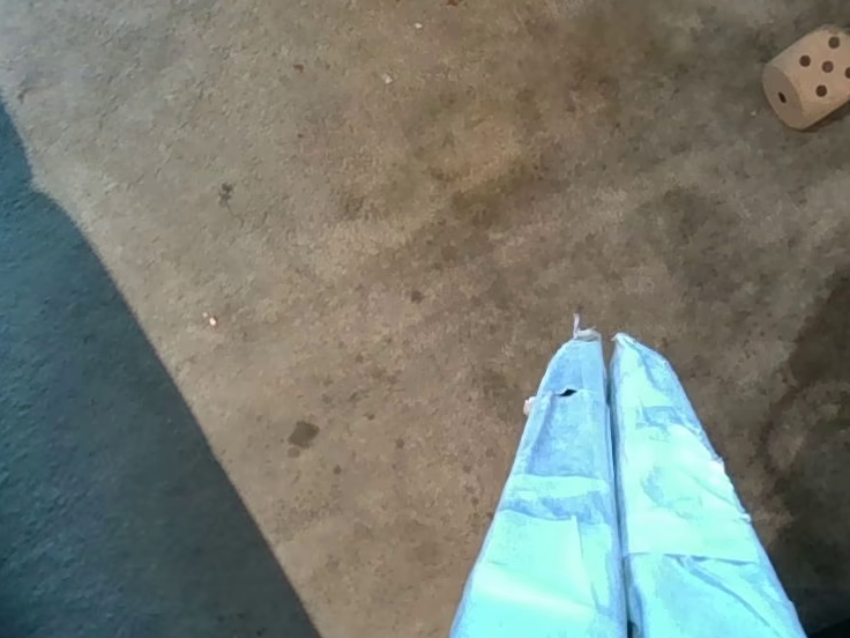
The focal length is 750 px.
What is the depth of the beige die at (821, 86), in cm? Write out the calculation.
Physical span ≈ 5.2 cm
Endpoints: (792, 44), (837, 110)
Apparent span = √((837 − 792)² + (110 − 44)²) = 80 px
Depth = focal length × physical span / apparent span = 750 × 5.2 / 80 = 48.8 cm
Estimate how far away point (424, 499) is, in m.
0.589
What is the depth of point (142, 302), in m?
0.573
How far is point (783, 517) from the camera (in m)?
0.581
